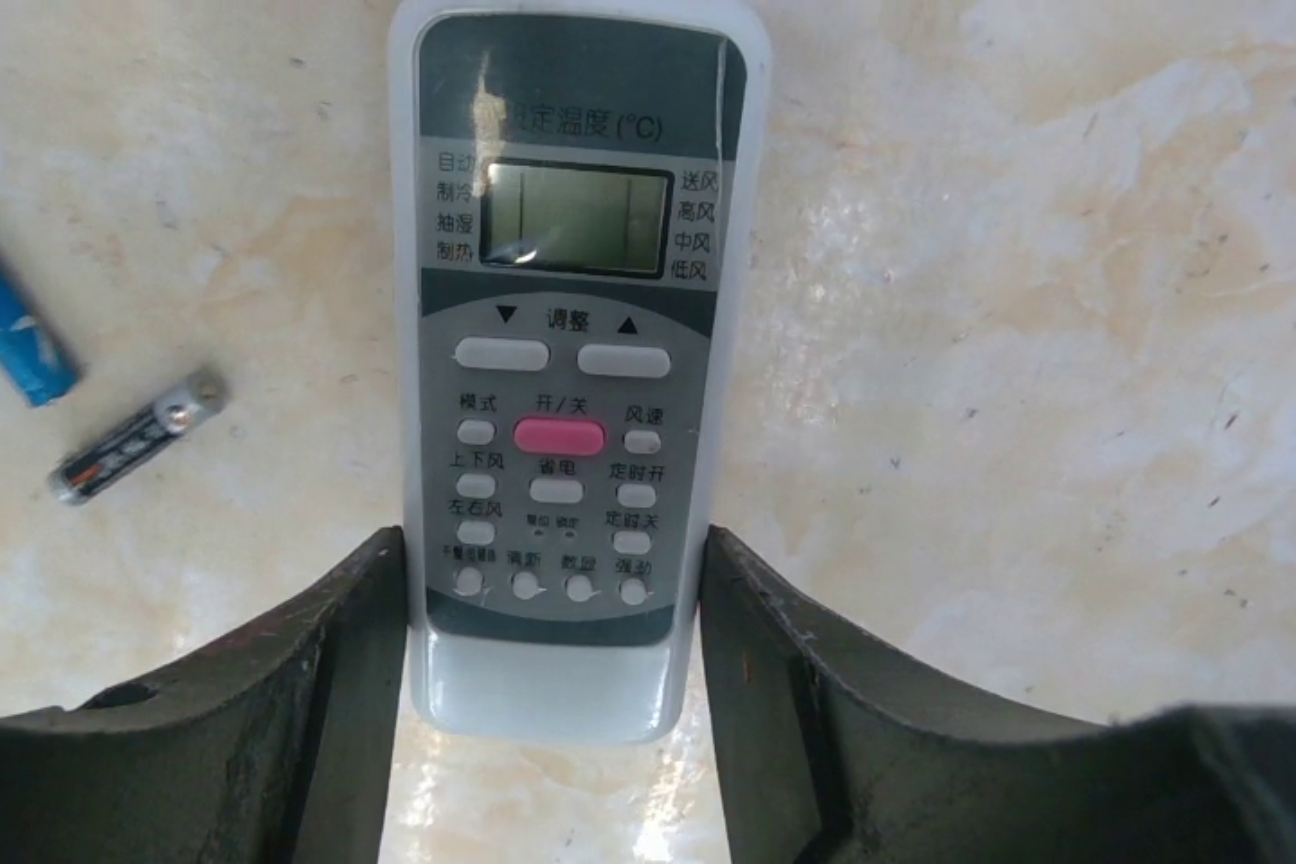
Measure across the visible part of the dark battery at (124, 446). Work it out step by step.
Actual size ≈ 4.3 cm
Opposite edges: (56, 493), (220, 382)
Size in the image = sqrt((220 - 56)^2 + (493 - 382)^2) = 198 px
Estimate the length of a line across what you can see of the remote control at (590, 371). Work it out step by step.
Actual size ≈ 5.1 cm
Opposite edges: (402, 371), (728, 371)
Size in the image = 728 - 402 = 326 px
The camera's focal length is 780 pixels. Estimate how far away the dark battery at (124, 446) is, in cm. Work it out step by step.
Depth = focal length * actual size / size in the image = 780 * 4.3 / 198 = 16.9 cm
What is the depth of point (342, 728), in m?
0.094
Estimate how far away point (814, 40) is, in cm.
13.8
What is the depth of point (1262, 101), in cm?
13.9
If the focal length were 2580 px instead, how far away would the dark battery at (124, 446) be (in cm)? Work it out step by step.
Depth = focal length * actual size / size in the image = 2580 * 4.3 / 198 = 56.0 cm
